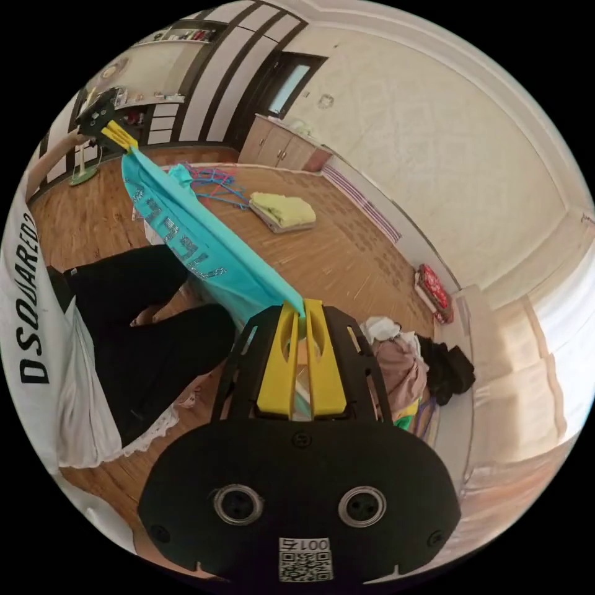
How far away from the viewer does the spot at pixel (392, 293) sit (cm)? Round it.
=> 110 centimetres
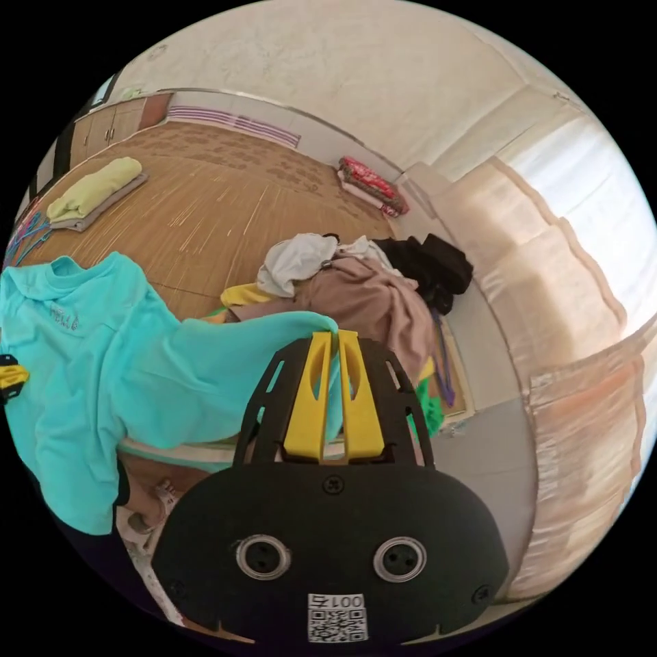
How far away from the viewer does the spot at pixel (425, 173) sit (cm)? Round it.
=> 112 centimetres
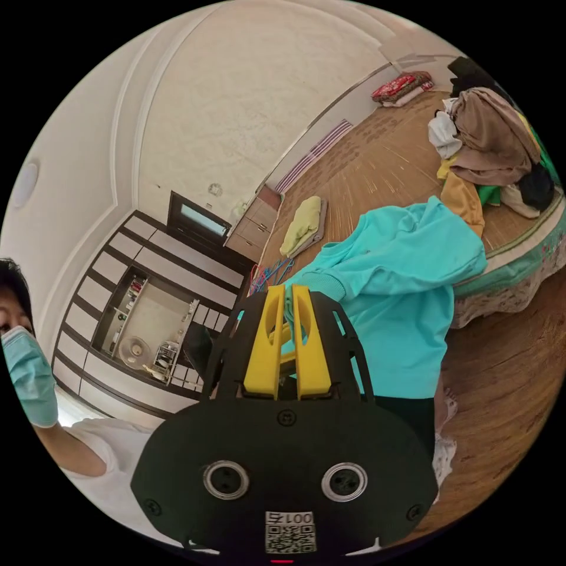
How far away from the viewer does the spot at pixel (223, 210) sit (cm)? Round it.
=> 240 centimetres
